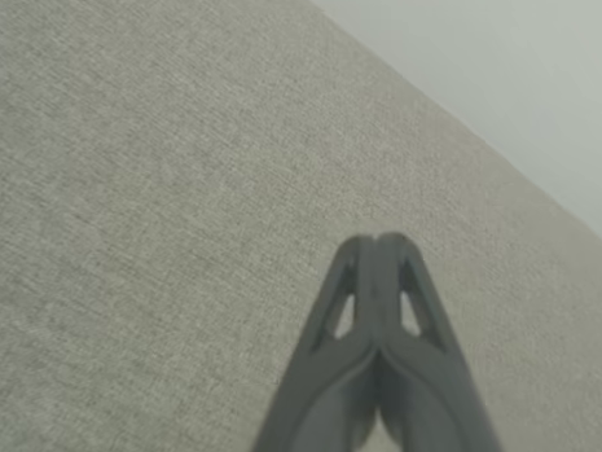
### Of pixel (118, 299) and pixel (143, 57), which sits deeper in the scene?
[A] pixel (143, 57) [B] pixel (118, 299)
A

### Of pixel (205, 338) and pixel (592, 18), which sits deeper in the scene?
[A] pixel (592, 18) [B] pixel (205, 338)
A

### Of pixel (225, 321) and pixel (288, 248), which sits deeper in the scene?
[A] pixel (225, 321) [B] pixel (288, 248)
B

